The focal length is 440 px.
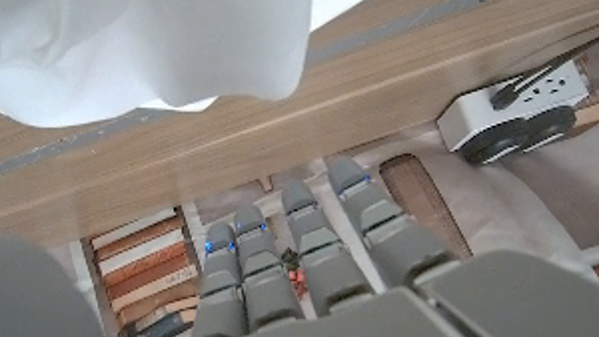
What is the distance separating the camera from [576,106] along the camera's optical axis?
61.4 centimetres

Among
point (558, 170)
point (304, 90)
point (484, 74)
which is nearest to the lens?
point (304, 90)

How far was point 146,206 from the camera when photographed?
1.783 feet

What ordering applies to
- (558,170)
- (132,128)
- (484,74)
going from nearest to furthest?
(132,128) < (484,74) < (558,170)

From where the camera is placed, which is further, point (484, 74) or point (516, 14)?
point (484, 74)

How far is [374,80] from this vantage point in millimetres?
450

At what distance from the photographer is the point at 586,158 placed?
0.62 meters

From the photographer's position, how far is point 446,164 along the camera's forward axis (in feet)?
1.99

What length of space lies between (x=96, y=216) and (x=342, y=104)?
31.4cm

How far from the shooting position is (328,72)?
0.40 metres

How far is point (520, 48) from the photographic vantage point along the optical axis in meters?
0.51

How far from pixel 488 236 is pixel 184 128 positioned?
37.5 cm

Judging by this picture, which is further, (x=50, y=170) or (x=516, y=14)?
(x=516, y=14)

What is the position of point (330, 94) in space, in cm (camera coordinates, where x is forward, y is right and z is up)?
(44.3, 2.5, 6.3)

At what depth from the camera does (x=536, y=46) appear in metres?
0.52

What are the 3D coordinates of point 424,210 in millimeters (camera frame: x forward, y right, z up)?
(575, 144, -49)

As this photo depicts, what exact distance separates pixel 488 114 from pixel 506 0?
182mm

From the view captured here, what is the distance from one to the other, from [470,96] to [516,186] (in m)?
0.12

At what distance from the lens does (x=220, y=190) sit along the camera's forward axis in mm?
587

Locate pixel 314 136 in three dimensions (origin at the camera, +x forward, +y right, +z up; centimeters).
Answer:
(53.0, 1.2, 3.2)

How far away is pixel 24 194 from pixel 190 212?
23.0 centimetres

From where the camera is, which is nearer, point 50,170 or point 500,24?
point 50,170

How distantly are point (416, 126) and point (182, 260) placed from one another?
0.35 meters
